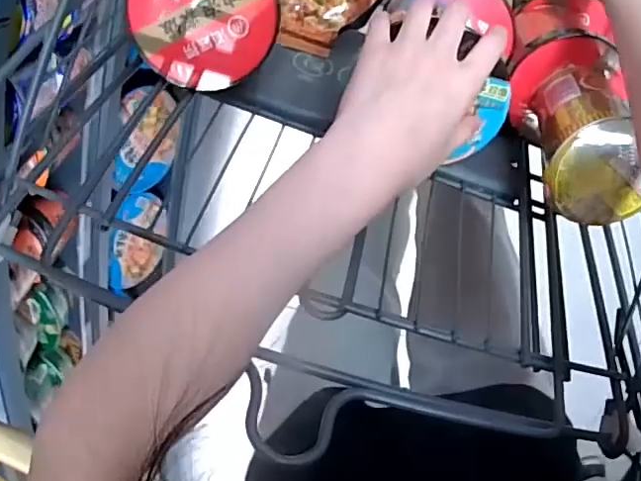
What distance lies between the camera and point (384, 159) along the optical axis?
294 mm

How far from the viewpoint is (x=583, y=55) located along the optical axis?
452mm

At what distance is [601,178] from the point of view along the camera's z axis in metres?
0.393

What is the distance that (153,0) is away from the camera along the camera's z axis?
1.289 feet

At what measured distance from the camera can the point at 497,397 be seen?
0.517 metres

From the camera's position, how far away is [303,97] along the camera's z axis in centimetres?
47.7

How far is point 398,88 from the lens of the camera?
30.9 centimetres
